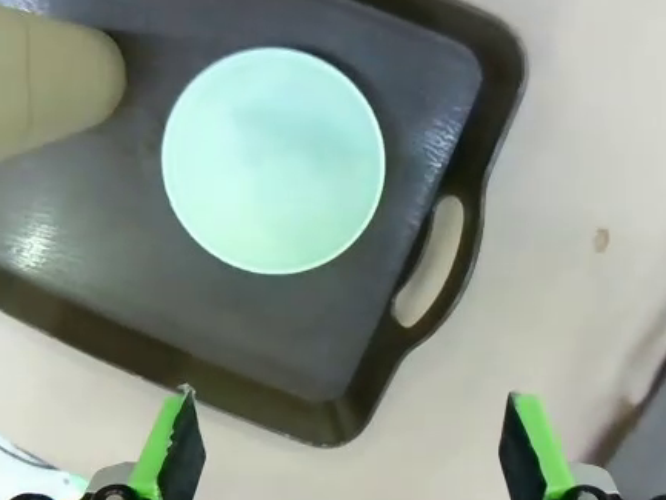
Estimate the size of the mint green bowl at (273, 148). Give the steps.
Physical size ≈ 11.5 cm
Edges: (273, 48), (273, 273)
Size in pixels = 273 − 48 = 225 px
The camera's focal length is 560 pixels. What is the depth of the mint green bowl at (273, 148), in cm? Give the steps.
Depth = focal length × physical size / size in pixels = 560 × 11.5 / 225 = 28.6 cm
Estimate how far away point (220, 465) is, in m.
0.411
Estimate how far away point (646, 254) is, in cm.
32.8
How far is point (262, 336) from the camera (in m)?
0.364
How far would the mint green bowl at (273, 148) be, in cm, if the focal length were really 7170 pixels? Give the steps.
Depth = focal length × physical size / size in pixels = 7170 × 11.5 / 225 = 366.5 cm
